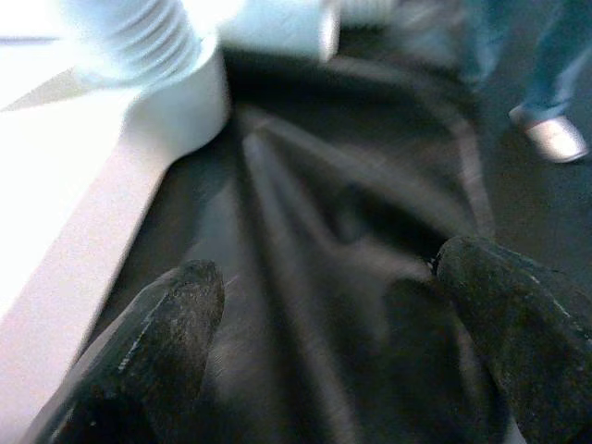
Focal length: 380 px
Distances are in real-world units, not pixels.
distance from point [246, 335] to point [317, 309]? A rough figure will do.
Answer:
2 cm.
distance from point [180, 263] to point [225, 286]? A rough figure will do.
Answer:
2 cm.
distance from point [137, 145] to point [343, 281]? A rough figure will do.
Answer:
9 cm.
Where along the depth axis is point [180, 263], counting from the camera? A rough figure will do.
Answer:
12 cm.
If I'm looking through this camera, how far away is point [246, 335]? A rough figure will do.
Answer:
10 cm.
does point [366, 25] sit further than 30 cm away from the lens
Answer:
No.
